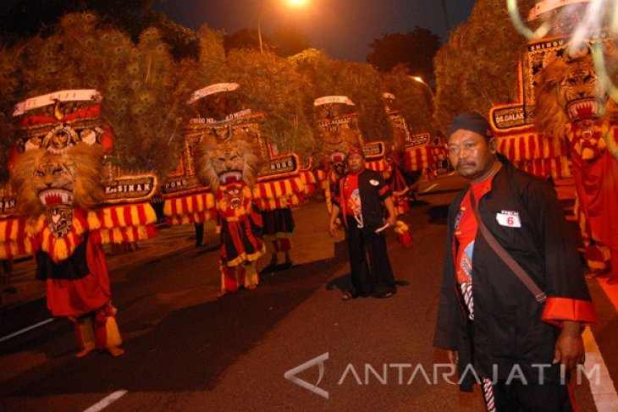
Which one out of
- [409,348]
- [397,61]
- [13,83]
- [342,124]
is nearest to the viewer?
[409,348]

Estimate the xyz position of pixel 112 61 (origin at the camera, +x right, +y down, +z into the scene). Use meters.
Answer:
(-2.68, -1.97, 7.16)

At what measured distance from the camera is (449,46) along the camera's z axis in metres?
9.67

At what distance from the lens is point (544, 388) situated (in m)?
2.30

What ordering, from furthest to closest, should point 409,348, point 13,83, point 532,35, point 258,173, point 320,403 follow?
point 258,173
point 532,35
point 13,83
point 409,348
point 320,403

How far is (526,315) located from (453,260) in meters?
0.45

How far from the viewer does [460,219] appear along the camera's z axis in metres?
2.61

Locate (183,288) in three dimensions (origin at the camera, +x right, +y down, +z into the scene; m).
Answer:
(-2.17, 1.42, 9.06)

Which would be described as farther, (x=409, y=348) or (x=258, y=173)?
(x=258, y=173)

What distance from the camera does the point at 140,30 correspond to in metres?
21.2

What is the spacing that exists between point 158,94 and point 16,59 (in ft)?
8.03

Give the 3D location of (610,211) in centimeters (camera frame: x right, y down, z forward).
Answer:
(341, 7, 593)

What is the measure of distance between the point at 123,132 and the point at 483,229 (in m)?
6.94

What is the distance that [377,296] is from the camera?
6.55m

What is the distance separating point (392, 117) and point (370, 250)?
11.7m

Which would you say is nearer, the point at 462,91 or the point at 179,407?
the point at 179,407

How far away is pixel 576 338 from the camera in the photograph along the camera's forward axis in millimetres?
2230

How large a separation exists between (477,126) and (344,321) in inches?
142

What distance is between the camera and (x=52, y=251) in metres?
5.50

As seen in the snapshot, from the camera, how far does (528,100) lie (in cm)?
677

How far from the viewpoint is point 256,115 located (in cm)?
862

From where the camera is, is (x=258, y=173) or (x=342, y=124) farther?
(x=342, y=124)

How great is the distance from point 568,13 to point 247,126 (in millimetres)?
4710
